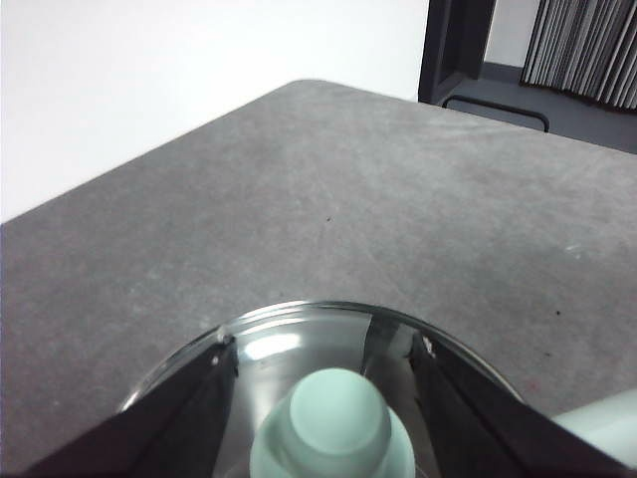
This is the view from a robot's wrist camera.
Q1. which is nearer, point (62, 279) or point (424, 191)
A1. point (62, 279)

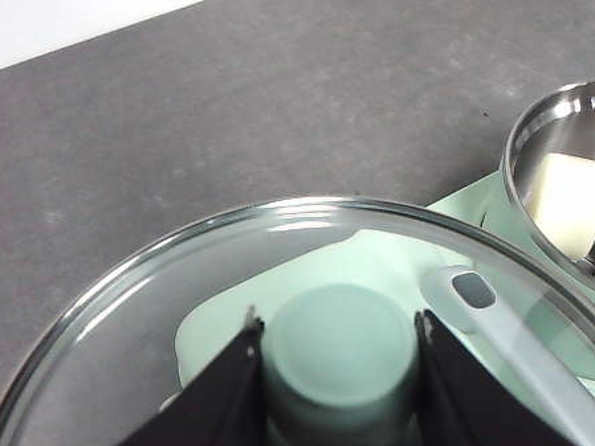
Q2. which is nearer, point (146, 343) or point (29, 282)
A2. point (146, 343)

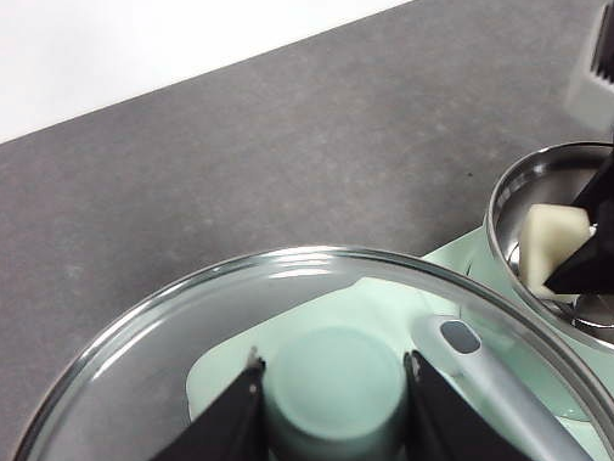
Q3. which is nearer, point (178, 297) or point (489, 88)
A3. point (178, 297)

